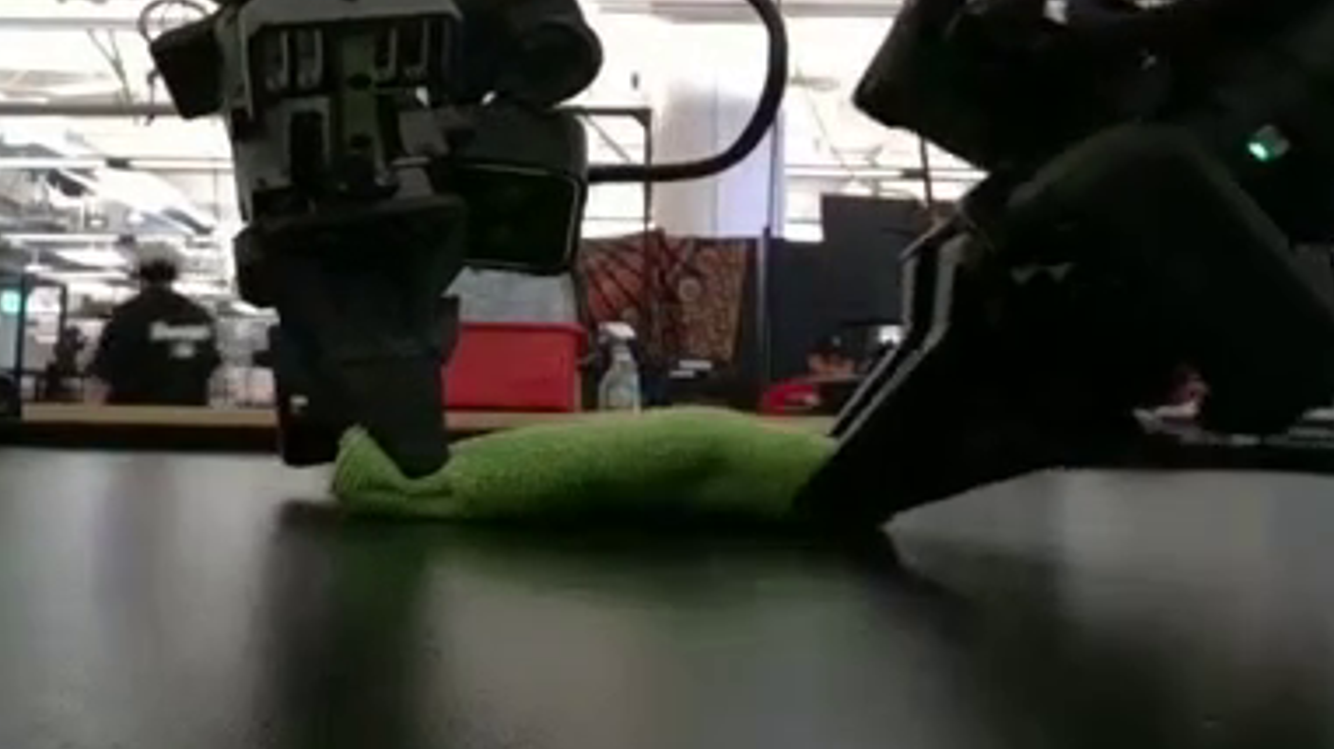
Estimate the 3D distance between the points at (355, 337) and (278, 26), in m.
0.084
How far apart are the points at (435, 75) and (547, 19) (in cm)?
9.5
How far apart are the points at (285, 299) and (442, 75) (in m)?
0.076
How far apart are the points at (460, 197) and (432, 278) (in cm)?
2.4
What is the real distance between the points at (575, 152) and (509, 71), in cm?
6.6
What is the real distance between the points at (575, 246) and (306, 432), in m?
0.120
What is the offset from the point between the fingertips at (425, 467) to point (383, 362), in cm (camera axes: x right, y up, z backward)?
-1.2, 2.7, -0.8
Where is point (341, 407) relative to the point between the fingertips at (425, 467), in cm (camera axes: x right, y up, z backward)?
-2.5, 1.4, -1.6
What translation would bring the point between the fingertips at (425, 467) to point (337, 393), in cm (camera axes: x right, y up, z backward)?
-2.7, 1.7, -1.8
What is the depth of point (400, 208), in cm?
31.9
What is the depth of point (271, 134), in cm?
35.5
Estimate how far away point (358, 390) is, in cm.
30.1
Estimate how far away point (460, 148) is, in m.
0.359
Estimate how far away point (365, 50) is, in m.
0.297
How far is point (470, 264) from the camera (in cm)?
40.5
